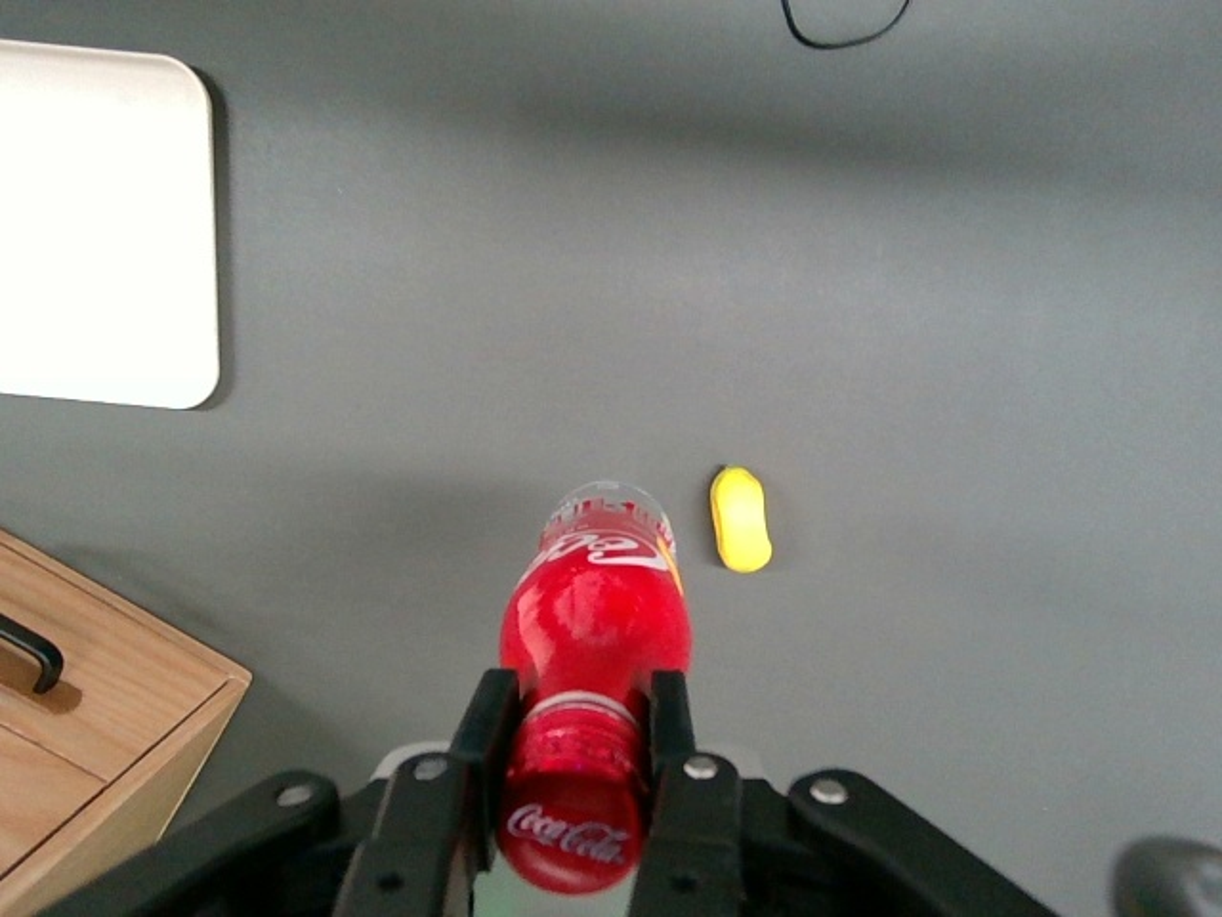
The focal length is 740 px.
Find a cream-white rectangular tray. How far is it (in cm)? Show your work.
Position in the image: (96, 230)
Edge pixels: (110, 52), (110, 402)
Span in pixels = 402 − 52 = 350 px
Actual span ≈ 26.9 cm
Depth = focal length × actual span / span in pixels = 740 × 26.9 / 350 = 56.9 cm
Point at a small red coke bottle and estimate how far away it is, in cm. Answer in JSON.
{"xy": [589, 631], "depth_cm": 15.5}
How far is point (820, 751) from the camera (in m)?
0.667
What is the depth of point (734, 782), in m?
0.104
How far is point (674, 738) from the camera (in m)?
0.120
